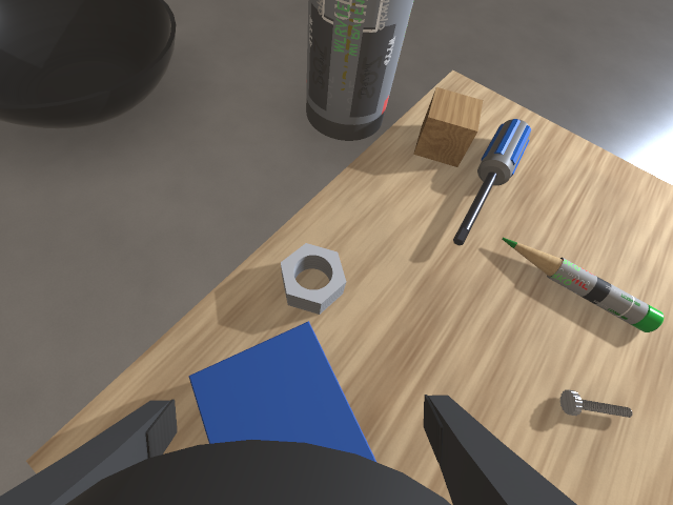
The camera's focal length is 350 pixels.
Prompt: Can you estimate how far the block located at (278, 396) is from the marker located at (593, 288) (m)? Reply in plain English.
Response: Best guess: 0.189 m.

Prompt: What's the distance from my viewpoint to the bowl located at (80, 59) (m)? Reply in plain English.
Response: I'd estimate 0.273 m.

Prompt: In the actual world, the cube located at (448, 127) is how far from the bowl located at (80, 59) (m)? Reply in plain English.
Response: ~0.285 m

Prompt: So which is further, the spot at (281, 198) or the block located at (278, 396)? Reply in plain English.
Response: The spot at (281, 198) is further.

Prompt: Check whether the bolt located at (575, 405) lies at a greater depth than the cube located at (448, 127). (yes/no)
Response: no

